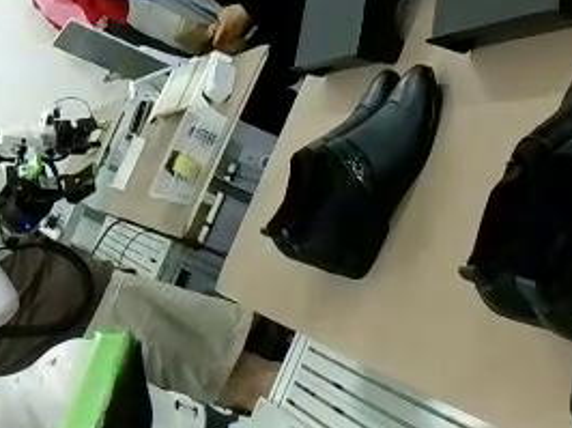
Q1. Along the viewing direction, how far away is the surface at (409,353)?
Options: 75.9 cm | 45.5 cm | 126.7 cm
A1. 75.9 cm

Q2. In this image, is the surface at (145,239) over 100 cm away from the camera?
Options: Yes | No
A2. Yes

Q3. I want to know how far the surface at (409,353) is from the surface at (145,239).
Options: 81.5 cm | 172.2 cm
A3. 172.2 cm

